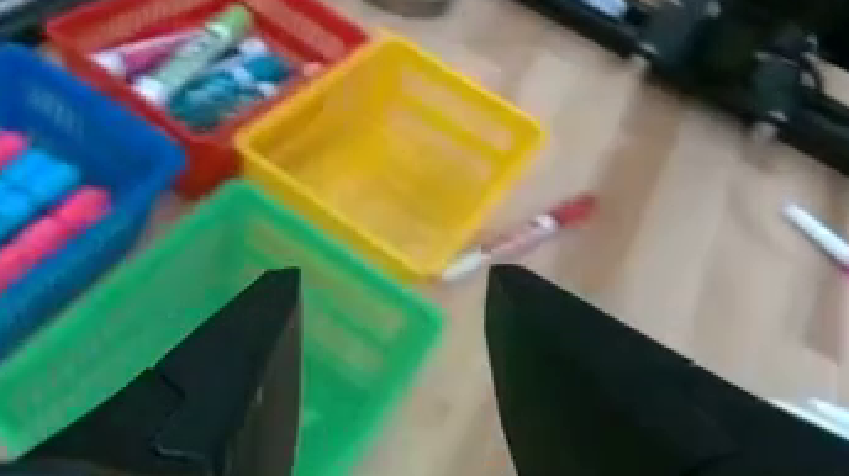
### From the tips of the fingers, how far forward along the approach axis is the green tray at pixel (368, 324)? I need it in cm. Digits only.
21.4

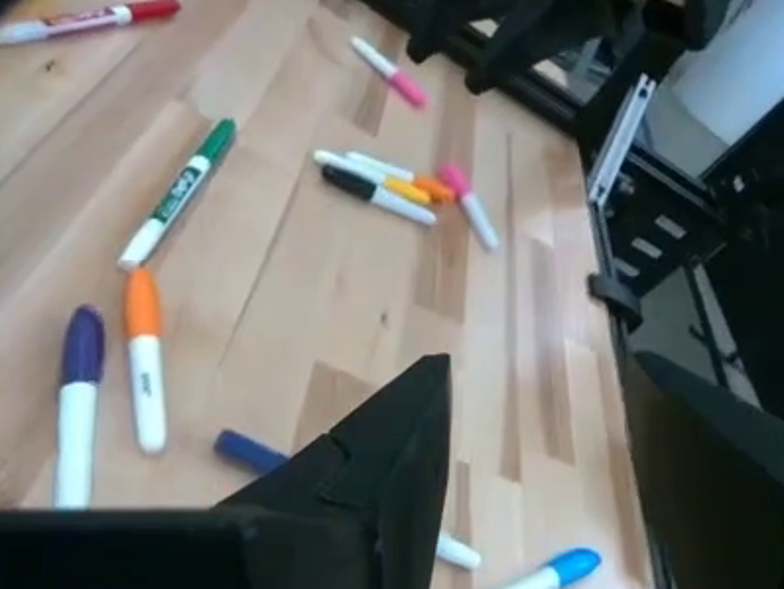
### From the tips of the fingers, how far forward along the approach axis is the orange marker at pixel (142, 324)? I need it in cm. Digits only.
15.8

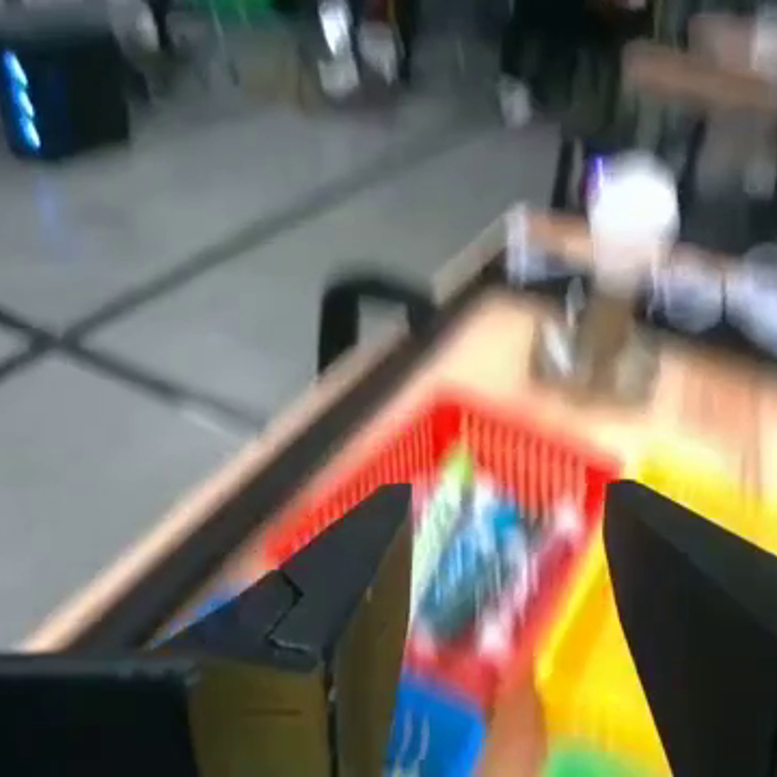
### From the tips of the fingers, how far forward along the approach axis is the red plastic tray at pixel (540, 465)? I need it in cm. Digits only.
24.9

